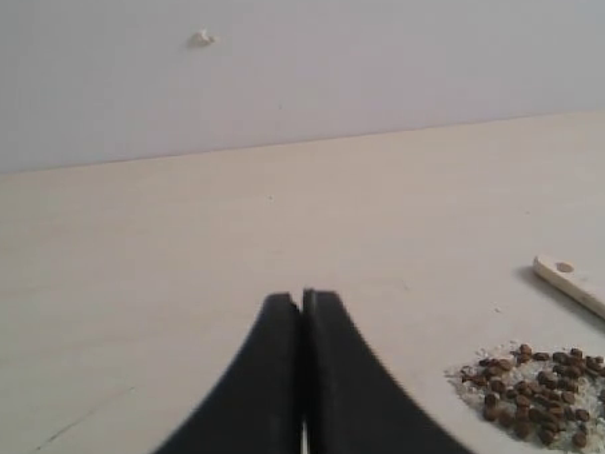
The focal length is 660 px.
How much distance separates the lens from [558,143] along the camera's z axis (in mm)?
750

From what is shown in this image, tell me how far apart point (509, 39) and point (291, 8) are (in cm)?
27.2

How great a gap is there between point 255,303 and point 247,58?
0.293 m

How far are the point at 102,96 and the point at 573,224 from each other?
454 mm

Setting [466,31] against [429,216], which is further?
[466,31]

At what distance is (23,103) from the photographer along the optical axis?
61.2cm

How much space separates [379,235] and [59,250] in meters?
0.263

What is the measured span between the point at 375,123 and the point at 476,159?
12.2 centimetres

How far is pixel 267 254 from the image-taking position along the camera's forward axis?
533mm

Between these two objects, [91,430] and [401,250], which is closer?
[91,430]

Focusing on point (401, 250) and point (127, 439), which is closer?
point (127, 439)

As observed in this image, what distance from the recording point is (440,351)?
0.440 meters

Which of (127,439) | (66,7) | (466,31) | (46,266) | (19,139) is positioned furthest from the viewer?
(466,31)

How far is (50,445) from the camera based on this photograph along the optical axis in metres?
0.368

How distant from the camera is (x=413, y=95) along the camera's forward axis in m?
0.750

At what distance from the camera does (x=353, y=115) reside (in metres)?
0.738

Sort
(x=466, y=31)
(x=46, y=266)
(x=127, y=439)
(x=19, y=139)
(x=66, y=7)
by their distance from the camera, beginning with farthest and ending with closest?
1. (x=466, y=31)
2. (x=19, y=139)
3. (x=66, y=7)
4. (x=46, y=266)
5. (x=127, y=439)

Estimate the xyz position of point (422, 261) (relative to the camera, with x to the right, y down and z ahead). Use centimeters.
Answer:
(9.6, 2.7, 53.0)

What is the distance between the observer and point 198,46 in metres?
0.636

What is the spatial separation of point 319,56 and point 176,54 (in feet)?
0.498

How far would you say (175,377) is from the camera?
41.3cm

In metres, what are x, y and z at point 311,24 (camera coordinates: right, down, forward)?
(0.010, -0.209, 0.663)

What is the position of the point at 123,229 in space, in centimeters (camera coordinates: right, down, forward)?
(-15.2, 0.1, 56.1)
